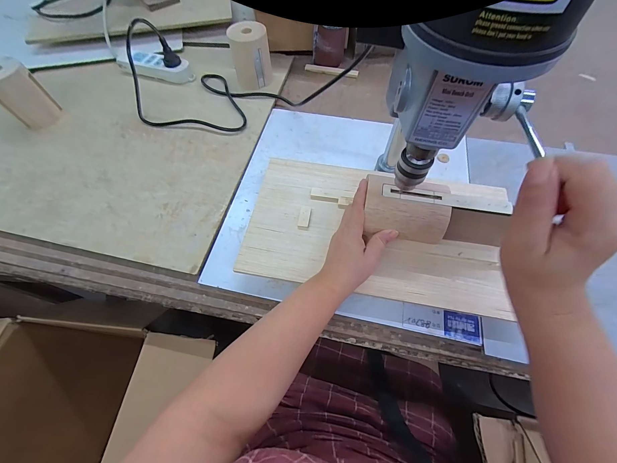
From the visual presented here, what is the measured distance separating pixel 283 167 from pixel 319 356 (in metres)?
0.328

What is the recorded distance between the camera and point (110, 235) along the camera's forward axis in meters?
0.423

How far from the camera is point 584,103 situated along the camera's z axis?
0.574m

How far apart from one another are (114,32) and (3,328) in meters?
0.670

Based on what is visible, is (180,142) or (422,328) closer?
(422,328)

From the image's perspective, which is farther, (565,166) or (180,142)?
(180,142)

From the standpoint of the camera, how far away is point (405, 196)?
319 millimetres

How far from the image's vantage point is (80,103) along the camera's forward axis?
56.0 cm

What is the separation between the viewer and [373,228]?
0.331 metres

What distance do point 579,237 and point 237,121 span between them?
1.763 feet

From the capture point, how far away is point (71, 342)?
56.4cm

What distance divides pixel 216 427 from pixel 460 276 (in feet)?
1.069

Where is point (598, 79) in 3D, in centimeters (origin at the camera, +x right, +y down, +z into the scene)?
(64.4, -33.7, 58.9)

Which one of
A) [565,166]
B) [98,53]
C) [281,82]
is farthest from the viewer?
[98,53]

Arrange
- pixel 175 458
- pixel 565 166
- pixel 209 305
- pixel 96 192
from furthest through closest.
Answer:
pixel 96 192
pixel 209 305
pixel 175 458
pixel 565 166

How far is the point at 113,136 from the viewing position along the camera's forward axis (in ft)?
1.709

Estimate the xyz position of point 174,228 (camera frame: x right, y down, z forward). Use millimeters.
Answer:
(-217, -5, 430)

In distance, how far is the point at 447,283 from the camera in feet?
1.173

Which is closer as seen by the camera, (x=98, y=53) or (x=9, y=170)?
(x=9, y=170)

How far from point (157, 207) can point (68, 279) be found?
178 mm

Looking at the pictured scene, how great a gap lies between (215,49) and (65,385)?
33.46 inches

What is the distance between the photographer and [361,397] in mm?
414

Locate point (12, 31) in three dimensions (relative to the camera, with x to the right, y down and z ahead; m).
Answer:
(-0.928, -0.625, 0.832)
